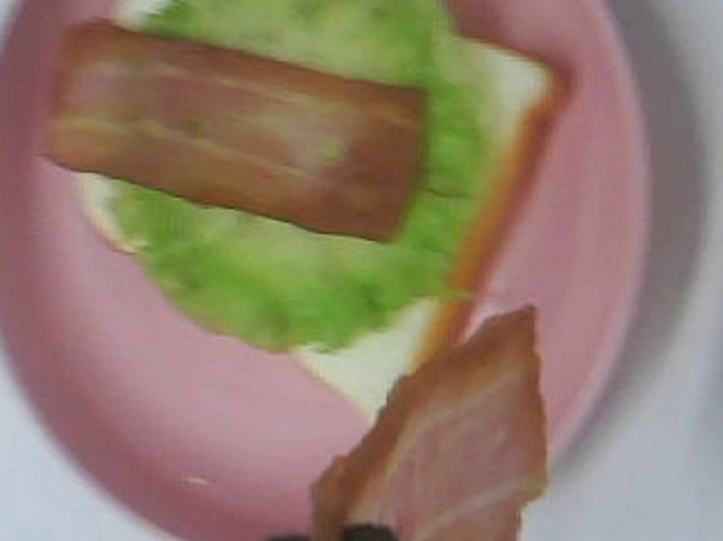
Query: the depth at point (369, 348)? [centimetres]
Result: 30.7 cm
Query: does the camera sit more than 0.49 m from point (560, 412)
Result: no
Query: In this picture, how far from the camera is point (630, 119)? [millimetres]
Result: 278 mm
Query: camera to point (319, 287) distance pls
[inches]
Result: 12.2 in
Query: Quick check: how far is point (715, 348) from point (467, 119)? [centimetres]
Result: 8.8 cm
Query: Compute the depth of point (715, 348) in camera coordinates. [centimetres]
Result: 30.1 cm
